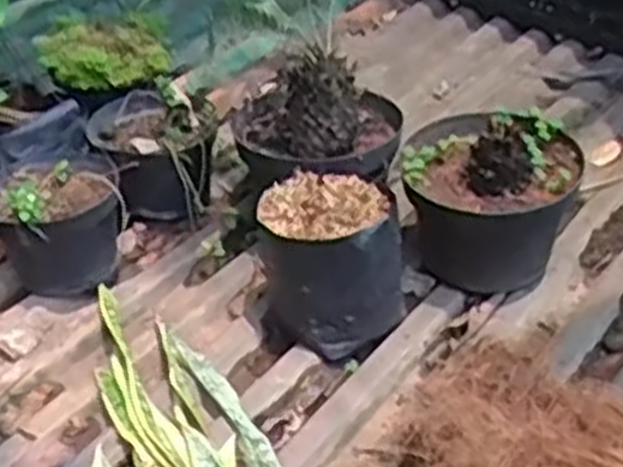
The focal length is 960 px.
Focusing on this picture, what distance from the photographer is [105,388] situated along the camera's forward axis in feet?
3.314

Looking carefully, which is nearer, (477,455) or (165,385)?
(477,455)

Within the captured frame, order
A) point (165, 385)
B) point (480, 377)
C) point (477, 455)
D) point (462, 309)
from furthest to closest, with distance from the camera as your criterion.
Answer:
point (462, 309)
point (165, 385)
point (480, 377)
point (477, 455)

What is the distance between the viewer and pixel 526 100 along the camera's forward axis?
1.636m

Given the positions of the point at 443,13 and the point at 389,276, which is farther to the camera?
the point at 443,13

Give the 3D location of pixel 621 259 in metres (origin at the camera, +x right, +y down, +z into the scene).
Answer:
(0.399, 0.034, 1.227)

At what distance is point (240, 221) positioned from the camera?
1.231 m

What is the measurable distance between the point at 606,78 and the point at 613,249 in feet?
1.729

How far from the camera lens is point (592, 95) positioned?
63.23 inches

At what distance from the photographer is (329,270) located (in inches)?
40.30

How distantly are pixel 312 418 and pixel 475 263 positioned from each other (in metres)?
0.284

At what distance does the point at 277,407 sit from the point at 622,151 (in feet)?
2.405

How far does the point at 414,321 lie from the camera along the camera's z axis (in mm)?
1116

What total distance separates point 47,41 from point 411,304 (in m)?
0.602

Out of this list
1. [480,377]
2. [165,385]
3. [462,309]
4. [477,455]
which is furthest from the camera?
[462,309]

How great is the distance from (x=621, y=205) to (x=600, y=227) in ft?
0.220

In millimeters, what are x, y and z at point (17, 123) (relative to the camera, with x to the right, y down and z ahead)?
(-378, -142, 1248)

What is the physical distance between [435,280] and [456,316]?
0.194ft

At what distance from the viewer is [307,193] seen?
107.0 centimetres

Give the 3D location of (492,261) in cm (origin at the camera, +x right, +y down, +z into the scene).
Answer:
(21.5, 3.3, 113.1)

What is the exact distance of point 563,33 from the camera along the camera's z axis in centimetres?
174.9

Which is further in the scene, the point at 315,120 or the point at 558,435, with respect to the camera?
the point at 315,120

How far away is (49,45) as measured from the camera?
1.298m
